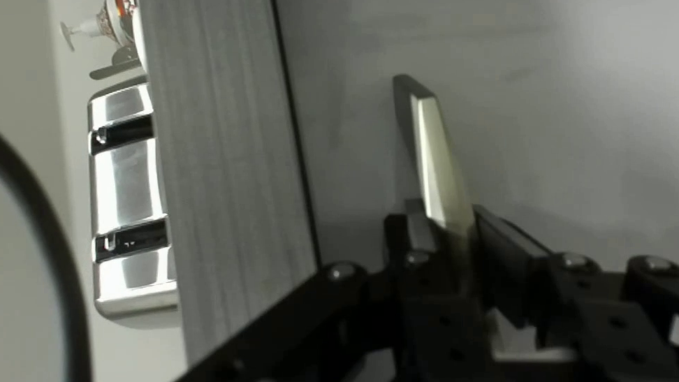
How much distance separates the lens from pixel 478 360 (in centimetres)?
8.7

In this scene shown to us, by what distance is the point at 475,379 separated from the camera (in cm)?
8.2

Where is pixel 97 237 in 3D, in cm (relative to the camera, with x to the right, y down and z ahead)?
(-24.1, 4.6, 51.7)

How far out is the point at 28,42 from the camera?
77.8 cm

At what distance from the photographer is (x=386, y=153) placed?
0.566 ft

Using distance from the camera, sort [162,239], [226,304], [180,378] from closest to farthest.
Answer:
[180,378] < [226,304] < [162,239]

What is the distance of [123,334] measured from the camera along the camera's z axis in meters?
0.706

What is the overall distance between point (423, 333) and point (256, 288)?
0.187 ft

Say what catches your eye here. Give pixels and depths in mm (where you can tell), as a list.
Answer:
- countertop (217, 135): 142 mm
- topmost drawer (601, 107)

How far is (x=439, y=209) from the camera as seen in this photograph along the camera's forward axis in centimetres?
15.1

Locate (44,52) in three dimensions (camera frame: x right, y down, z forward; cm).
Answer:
(-44.5, -21.0, 77.8)

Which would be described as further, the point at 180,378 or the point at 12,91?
the point at 12,91

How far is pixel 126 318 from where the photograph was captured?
51.1 cm

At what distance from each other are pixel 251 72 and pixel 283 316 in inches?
2.87

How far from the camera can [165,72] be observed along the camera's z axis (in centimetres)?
14.3

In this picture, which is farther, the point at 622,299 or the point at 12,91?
the point at 12,91

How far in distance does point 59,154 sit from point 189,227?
716 mm

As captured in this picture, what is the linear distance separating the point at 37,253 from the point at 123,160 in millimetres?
289
